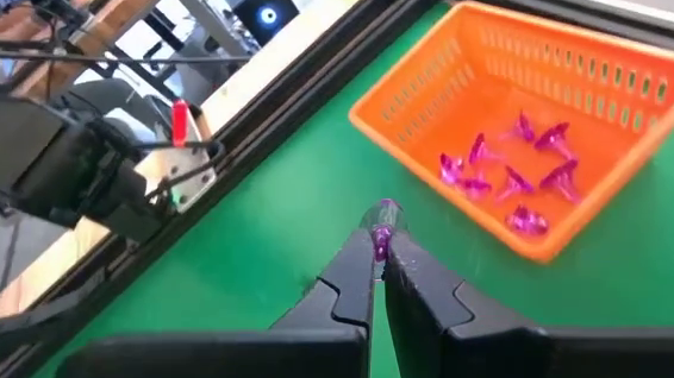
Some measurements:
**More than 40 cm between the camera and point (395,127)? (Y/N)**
N.

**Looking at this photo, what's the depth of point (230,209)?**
Close to 37.2 cm.

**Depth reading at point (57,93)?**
Roughly 117.8 cm from the viewpoint.

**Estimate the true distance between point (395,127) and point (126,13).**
I'd say 116.2 cm.

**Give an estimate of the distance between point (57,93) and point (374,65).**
Roughly 120.0 cm.

